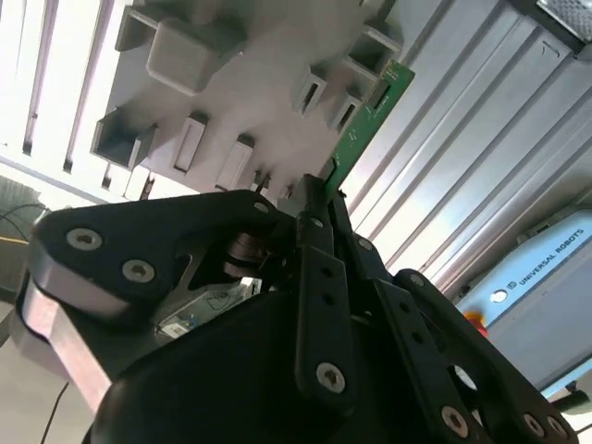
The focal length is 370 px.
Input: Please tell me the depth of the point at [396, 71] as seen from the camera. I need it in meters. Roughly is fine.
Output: approx. 0.14m
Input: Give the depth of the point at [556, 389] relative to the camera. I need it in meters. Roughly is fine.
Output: approx. 0.49m
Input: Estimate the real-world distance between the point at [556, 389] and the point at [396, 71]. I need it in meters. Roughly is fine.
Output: approx. 0.55m
